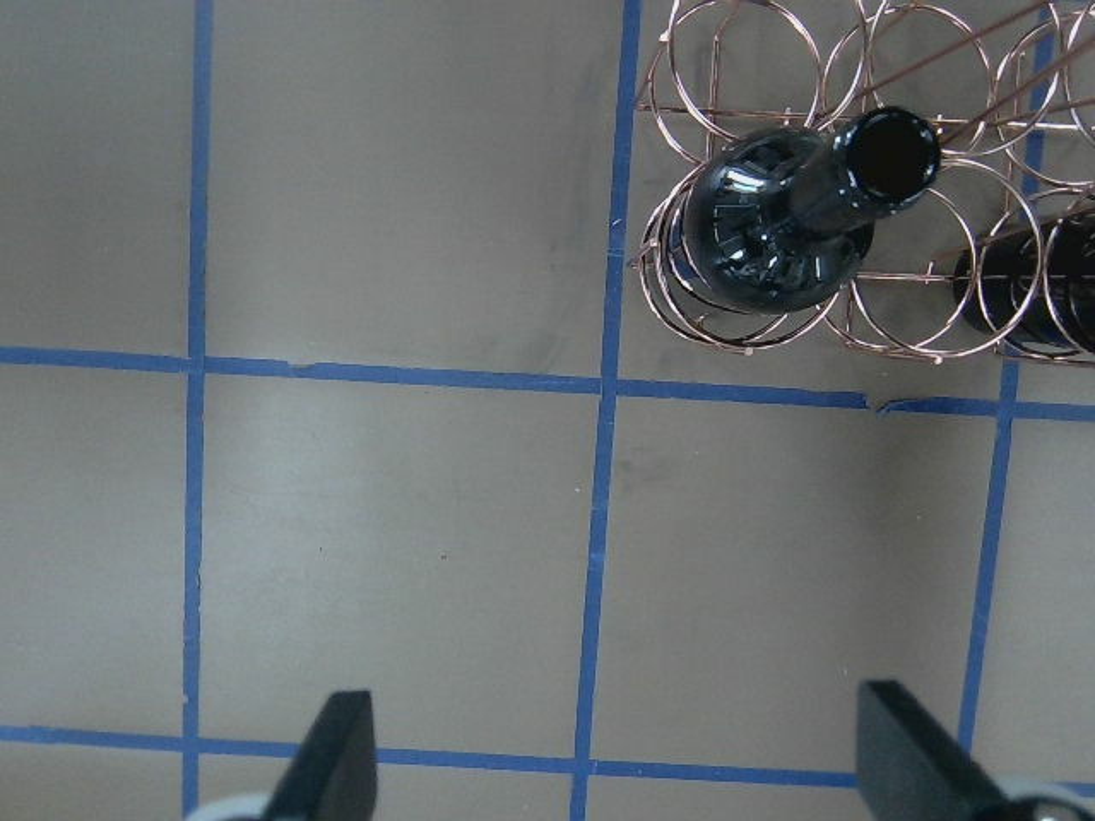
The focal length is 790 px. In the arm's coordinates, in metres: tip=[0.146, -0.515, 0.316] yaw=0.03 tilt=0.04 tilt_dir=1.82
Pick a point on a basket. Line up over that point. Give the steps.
Basket: pixel (958, 101)
Going straight down, the gripper lands at: (578, 480)
Error right in the image ≈ 0.221 m
Error up in the image ≈ 0.217 m
Image right, in the arm's axes = (cos(yaw), sin(yaw)) = (cos(0.03), sin(0.03)) = (1.000, 0.030)
Image up, in the arm's axes = (-sin(yaw), cos(yaw)) = (-0.030, 1.000)
Move = error right · image right + error up · image up = 0.221 · (1.000, 0.030) + 0.217 · (-0.030, 1.000) = (0.214, 0.224) m
Goal = tip + move = (0.146, -0.515) + (0.214, 0.224) = (0.360, -0.291) m
Length of the move = √(0.214² + 0.224²) = 0.310 m
Already lined up (within 0.02 m)? 0.310 ≥ 0.02, so no
